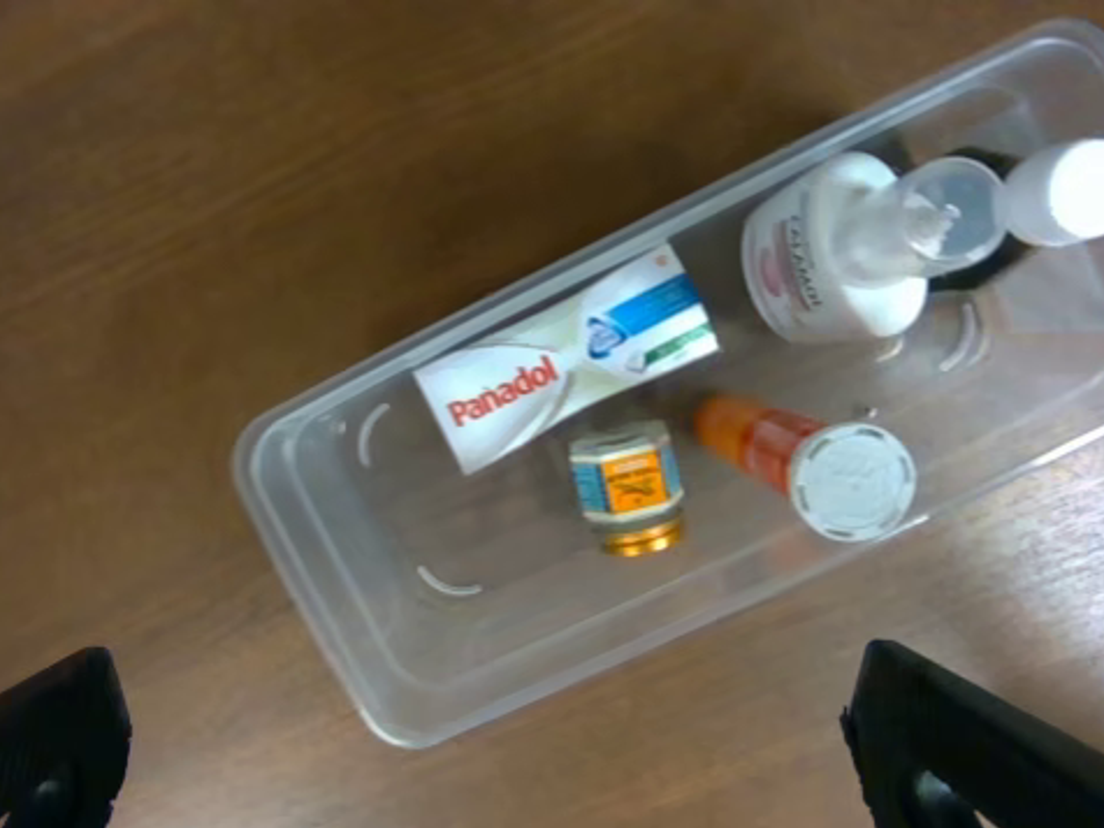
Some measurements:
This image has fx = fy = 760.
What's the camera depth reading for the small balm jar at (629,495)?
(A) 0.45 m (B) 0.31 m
B
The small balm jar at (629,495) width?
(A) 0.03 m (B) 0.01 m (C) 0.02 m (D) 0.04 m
D
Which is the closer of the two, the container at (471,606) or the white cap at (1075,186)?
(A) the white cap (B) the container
A
